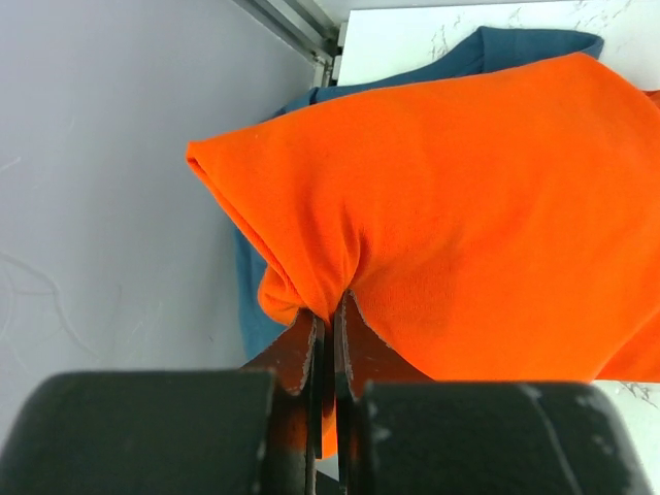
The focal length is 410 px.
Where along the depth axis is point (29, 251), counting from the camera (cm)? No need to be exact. approx. 21 centimetres
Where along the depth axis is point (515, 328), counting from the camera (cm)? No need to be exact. approx. 19 centimetres
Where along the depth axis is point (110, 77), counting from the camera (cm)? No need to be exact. approx. 23 centimetres
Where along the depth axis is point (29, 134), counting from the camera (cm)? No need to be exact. approx. 20 centimetres
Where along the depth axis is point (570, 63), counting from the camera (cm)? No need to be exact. approx. 22 centimetres
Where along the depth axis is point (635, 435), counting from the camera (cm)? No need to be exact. approx. 26 centimetres
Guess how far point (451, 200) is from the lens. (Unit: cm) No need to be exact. approx. 16 centimetres
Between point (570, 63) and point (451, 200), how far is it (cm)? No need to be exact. approx. 14 centimetres
